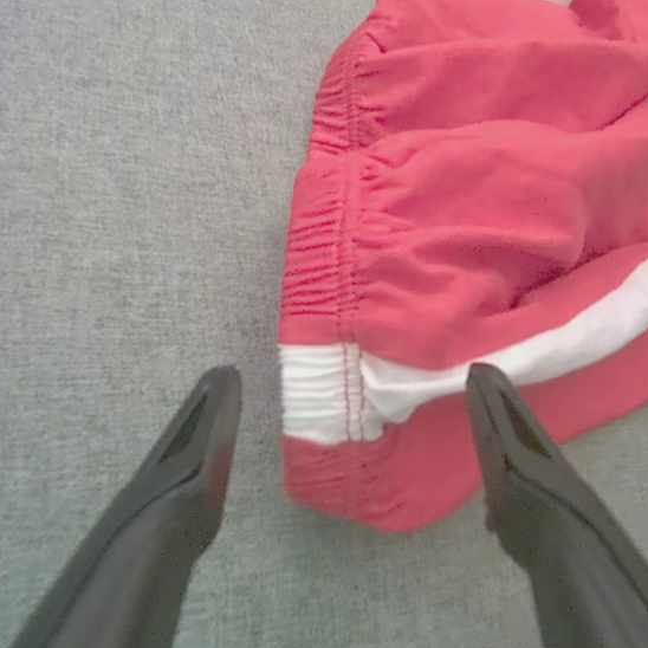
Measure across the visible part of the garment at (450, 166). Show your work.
Actual span ≈ 15.4 cm
Edge pixels: (370, 13), (588, 428)
Span in the image = √((588 - 370)² + (428 - 13)²) = 469 px
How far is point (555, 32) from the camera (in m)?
0.234
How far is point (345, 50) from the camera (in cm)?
19.2
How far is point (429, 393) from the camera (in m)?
0.118
